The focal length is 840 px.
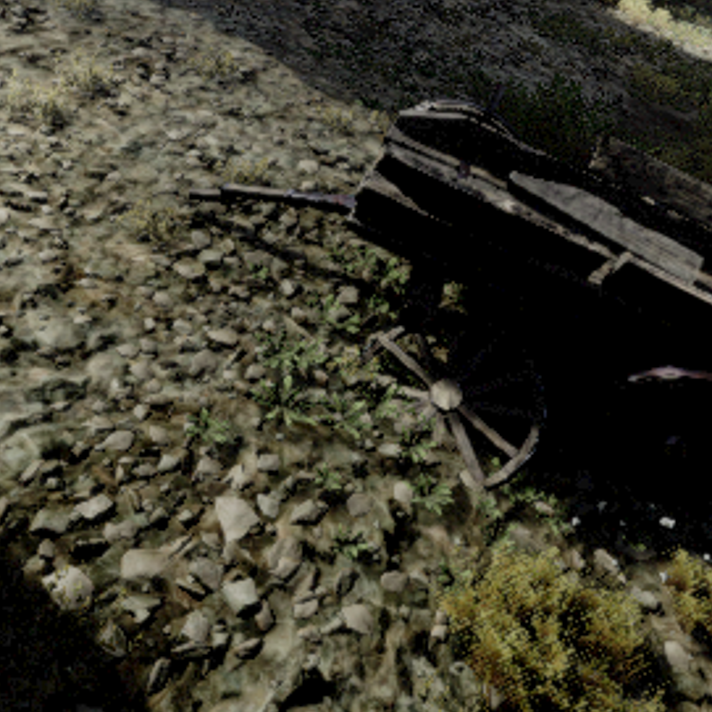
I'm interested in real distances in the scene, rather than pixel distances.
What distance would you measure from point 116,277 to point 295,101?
11.4 ft

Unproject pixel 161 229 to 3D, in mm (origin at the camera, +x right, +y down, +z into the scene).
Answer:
(-1324, -889, 5733)

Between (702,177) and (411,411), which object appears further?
(702,177)

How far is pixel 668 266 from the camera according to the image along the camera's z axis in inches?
236

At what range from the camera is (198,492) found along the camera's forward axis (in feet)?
14.5

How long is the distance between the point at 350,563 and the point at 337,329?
172 cm

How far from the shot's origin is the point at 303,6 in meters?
10.1

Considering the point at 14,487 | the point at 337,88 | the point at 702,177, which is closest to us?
the point at 14,487

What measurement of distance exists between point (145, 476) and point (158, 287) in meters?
1.48

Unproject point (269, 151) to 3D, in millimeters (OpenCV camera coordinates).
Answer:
(-762, -1805, 7154)

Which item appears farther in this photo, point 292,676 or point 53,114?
point 53,114

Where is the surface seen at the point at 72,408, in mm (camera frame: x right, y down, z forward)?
(-1447, 219, 4539)

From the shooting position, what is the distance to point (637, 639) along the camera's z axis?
15.2ft

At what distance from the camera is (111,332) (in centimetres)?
502

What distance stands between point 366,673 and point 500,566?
34.2 inches

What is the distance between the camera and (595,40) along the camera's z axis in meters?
12.7

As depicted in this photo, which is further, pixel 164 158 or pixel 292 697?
pixel 164 158

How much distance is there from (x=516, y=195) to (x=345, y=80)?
3410 mm

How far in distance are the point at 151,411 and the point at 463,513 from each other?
1.77 meters

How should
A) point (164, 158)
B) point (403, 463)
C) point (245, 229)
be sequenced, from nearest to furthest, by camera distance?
point (403, 463), point (245, 229), point (164, 158)

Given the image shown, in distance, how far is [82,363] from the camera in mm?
4777

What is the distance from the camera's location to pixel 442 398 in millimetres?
5236

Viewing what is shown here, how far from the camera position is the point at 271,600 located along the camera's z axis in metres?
4.13
